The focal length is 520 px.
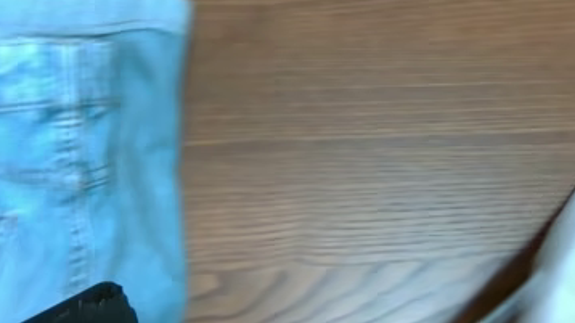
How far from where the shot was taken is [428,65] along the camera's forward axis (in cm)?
40.0

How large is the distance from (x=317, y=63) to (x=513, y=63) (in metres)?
0.161

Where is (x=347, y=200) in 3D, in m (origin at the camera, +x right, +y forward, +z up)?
(0.042, 0.355, -0.026)

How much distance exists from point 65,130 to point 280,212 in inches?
5.35

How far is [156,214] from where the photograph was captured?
0.335m

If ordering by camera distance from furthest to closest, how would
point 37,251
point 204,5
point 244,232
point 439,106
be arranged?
point 204,5 → point 439,106 → point 244,232 → point 37,251

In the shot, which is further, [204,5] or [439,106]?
[204,5]

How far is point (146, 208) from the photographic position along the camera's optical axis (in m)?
0.335

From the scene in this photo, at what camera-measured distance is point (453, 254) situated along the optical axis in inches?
13.37

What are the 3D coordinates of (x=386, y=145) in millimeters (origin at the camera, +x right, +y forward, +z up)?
(72, 372, 12)

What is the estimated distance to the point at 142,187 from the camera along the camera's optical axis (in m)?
0.340

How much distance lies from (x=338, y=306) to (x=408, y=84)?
173 mm

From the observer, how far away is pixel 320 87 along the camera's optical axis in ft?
1.283

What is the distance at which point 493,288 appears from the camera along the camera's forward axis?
33.0 centimetres

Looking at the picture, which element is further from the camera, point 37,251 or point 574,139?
point 574,139

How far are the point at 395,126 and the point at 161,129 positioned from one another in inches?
6.35

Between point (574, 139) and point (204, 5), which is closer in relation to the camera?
point (574, 139)

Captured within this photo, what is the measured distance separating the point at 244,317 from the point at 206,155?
0.110 meters

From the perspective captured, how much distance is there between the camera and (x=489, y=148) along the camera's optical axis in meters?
0.370

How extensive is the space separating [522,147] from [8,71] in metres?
0.339

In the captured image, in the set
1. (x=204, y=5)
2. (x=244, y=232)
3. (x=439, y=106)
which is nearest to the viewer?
(x=244, y=232)

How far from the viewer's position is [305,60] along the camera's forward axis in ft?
1.314

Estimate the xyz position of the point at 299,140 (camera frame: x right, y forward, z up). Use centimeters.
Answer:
(1.0, 37.3, 1.5)
